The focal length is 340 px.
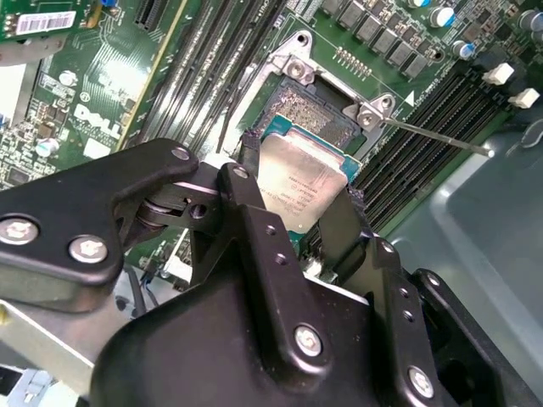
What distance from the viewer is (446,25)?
154 mm

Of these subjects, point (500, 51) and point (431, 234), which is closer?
point (500, 51)

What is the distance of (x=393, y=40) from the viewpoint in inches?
6.29

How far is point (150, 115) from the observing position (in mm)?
181

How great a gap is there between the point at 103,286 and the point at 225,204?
0.046 meters

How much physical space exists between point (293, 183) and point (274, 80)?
62mm

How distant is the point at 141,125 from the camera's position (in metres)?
0.177

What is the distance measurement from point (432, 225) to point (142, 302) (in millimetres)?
187

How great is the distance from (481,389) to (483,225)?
0.369 feet

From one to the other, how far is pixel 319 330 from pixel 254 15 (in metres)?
0.148

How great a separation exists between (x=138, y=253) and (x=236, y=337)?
0.647 ft

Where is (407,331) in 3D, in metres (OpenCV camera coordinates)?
(0.032, 0.030, 0.078)

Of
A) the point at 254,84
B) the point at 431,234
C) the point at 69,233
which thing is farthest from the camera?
the point at 431,234

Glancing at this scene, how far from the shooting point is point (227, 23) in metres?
0.160

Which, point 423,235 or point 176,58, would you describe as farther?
point 423,235

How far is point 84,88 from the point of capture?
17.9 centimetres

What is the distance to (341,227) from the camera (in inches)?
5.42

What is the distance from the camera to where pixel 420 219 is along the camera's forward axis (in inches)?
8.26

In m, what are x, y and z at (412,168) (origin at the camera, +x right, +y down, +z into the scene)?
(0.083, -0.020, 0.196)

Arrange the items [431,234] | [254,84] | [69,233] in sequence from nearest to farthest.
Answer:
[69,233] < [254,84] < [431,234]

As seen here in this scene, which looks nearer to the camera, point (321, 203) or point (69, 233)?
point (69, 233)

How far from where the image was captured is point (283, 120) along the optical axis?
138 mm

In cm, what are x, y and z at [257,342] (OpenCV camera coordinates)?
(-0.2, 2.7, 6.4)
